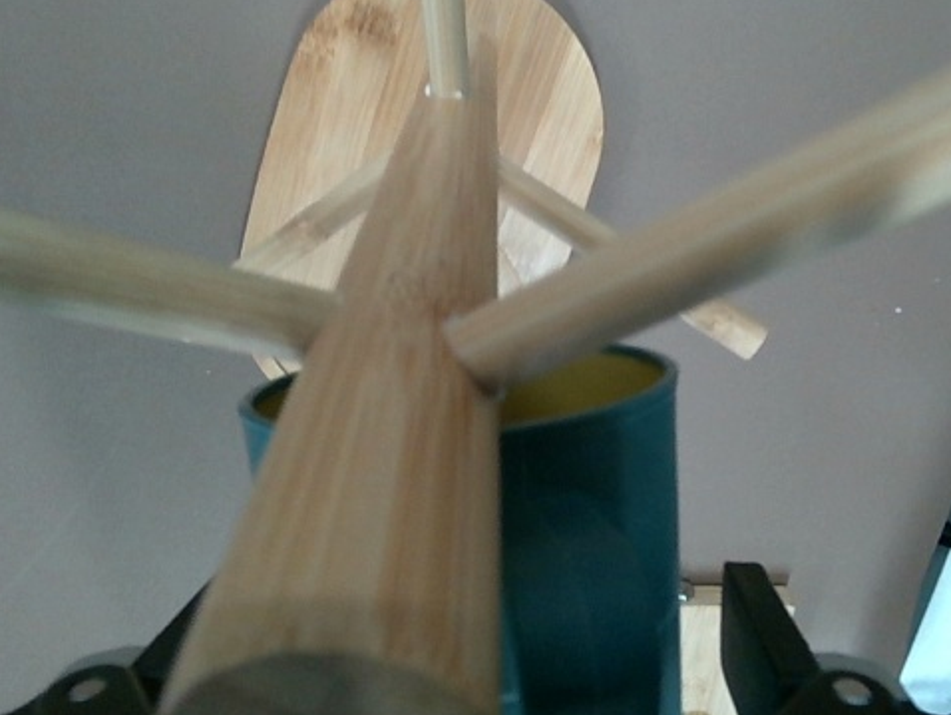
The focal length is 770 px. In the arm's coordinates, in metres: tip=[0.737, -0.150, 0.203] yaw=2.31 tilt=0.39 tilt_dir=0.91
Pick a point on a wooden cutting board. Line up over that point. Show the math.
Wooden cutting board: at (359, 68)
Where the gripper would land: (486, 244)
Gap right in the picture ≈ -0.045 m
Gap up in the picture ≈ 0.081 m
Picture right, in the arm's axes = (cos(yaw), sin(yaw)) = (cos(2.31), sin(2.31)) = (-0.674, 0.739)
Picture up, in the arm's axes = (-sin(yaw), cos(yaw)) = (-0.739, -0.674)
Move = gap right · picture right + gap up · picture up = -0.045 · (-0.674, 0.739) + 0.081 · (-0.739, -0.674) = (-0.030, -0.088) m
Target = tip + move = (0.737, -0.150) + (-0.030, -0.088) = (0.707, -0.238) m
Distance to move = √((-0.030)² + (-0.088)²) = 0.093 m
Lined up to begin with (within 0.02 m)? 0.093 ≥ 0.02, so no
